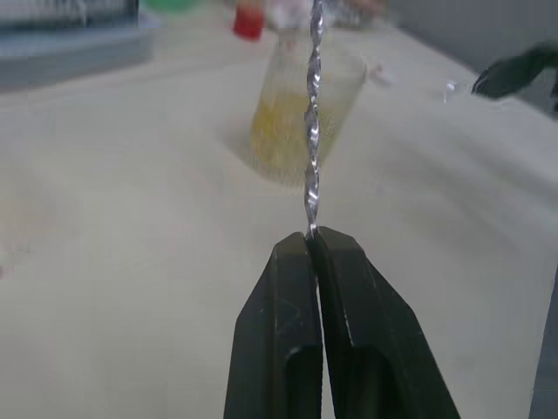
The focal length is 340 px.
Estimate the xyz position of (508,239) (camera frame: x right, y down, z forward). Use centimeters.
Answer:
(22.2, 3.1, 32.7)

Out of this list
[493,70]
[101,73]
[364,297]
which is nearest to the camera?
[364,297]

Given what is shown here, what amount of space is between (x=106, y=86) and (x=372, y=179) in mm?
270

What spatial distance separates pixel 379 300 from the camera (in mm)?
66

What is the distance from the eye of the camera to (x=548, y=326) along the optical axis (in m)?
0.261

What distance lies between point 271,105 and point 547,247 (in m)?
0.307

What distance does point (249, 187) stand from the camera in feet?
0.926

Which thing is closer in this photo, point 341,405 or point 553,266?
point 341,405

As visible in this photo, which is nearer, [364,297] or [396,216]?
[364,297]

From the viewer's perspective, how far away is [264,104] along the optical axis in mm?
245

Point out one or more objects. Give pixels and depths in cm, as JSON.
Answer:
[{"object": "long spoon", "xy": [313, 131], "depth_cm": 10.7}]

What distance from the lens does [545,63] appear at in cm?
25.0

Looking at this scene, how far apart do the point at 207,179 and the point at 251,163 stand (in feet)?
0.146

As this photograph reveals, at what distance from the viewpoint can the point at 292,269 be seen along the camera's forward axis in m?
0.072

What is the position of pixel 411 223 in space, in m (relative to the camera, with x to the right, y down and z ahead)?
(0.119, 0.014, 0.305)

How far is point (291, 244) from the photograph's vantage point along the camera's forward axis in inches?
3.16

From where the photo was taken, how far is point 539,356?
0.789ft

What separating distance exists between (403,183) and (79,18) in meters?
0.325
